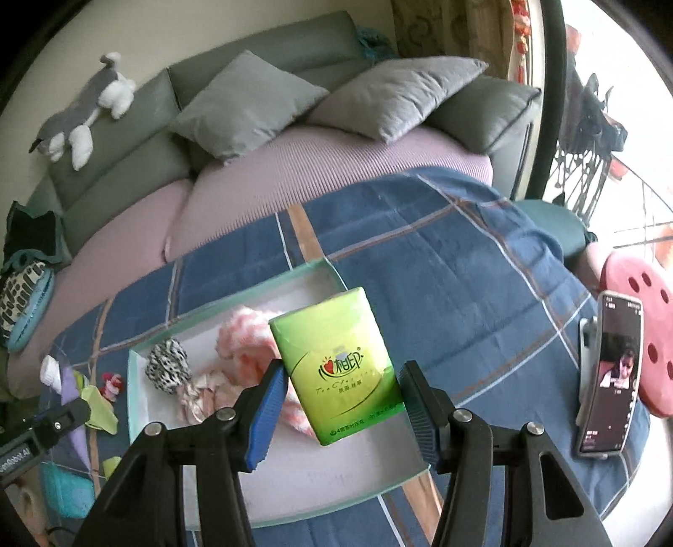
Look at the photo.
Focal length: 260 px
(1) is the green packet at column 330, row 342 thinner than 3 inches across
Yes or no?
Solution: Yes
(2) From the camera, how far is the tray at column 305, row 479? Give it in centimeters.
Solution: 17.9 centimeters
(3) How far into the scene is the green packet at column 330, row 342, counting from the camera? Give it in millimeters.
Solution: 109 millimeters
